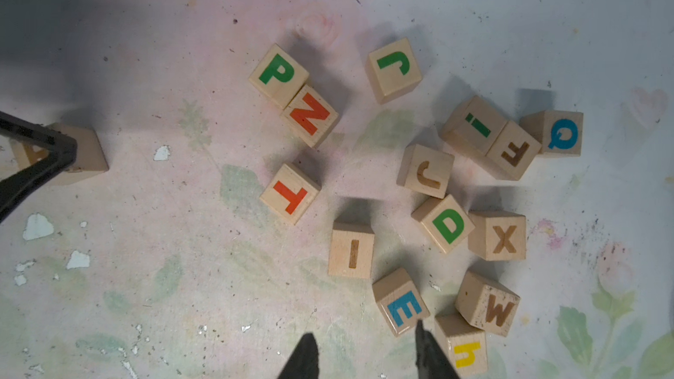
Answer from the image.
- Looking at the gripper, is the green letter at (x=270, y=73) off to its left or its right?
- left
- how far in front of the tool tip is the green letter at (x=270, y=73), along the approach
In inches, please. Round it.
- ~5 in
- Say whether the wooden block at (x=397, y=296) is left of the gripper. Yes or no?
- no
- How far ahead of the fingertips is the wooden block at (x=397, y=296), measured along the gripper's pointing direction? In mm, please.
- ~83 mm
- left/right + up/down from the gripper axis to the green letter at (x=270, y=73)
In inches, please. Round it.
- left: 2 in and up: 2 in
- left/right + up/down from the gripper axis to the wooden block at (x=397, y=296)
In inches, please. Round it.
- right: 1 in and down: 3 in
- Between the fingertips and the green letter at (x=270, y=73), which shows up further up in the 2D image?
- the green letter at (x=270, y=73)
